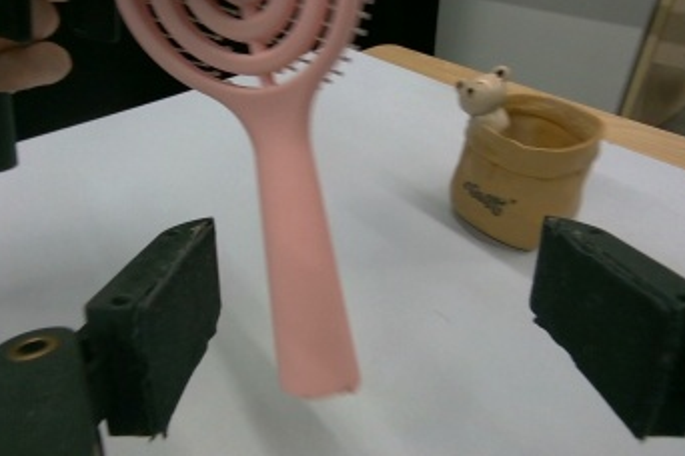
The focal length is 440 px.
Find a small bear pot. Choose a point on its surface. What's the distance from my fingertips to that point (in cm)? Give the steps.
Where the fingertips would meet: at (372, 241), depth ≈ 11.2 cm
Small bear pot: at (521, 171), depth ≈ 24.9 cm
Ahead = object depth − fingertip depth = 24.9 − 11.2 = 13.7 cm
Right of the fingertips ≈ 9.7 cm
Down from the fingertips ≈ -3.2 cm
Straight-line distance = √(ahead² + right² + down²) = √(13.7² + 9.7² + (-3.2)²) = 17.1 cm
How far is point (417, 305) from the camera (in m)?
0.257
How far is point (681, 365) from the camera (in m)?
0.066
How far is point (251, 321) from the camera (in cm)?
25.7
